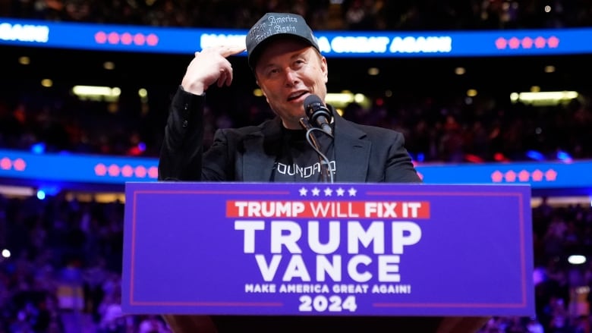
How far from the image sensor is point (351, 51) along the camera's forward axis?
51.0 feet

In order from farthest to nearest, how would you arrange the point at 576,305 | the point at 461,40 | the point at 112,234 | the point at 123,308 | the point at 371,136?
the point at 461,40 > the point at 112,234 > the point at 576,305 > the point at 371,136 > the point at 123,308

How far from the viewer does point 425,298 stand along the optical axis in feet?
5.47

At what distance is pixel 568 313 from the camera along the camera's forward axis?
917 cm

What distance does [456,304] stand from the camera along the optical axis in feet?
5.45

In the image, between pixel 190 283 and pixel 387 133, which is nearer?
pixel 190 283

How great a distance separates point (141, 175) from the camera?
45.6 ft

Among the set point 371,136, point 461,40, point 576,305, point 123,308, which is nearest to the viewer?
point 123,308

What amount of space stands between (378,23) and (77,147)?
5.85m

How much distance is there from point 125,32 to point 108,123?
11.6 feet

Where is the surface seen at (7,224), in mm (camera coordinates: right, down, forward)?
(-3987, 807, 11781)

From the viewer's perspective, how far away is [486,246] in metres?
1.69

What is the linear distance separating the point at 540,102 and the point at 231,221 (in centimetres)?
1855

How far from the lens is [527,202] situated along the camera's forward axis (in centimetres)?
169

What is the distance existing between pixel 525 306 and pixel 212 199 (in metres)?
0.65

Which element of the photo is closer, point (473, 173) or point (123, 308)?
point (123, 308)

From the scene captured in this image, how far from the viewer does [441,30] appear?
51.0 feet

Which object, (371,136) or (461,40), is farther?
(461,40)

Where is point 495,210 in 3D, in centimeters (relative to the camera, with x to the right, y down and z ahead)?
(40, 9, 170)

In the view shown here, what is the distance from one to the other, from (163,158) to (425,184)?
0.69 meters

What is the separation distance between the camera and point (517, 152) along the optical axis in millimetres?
13836

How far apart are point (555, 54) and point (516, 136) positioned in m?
1.92

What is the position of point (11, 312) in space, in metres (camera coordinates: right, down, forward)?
(-3.18, 1.63, 9.52)
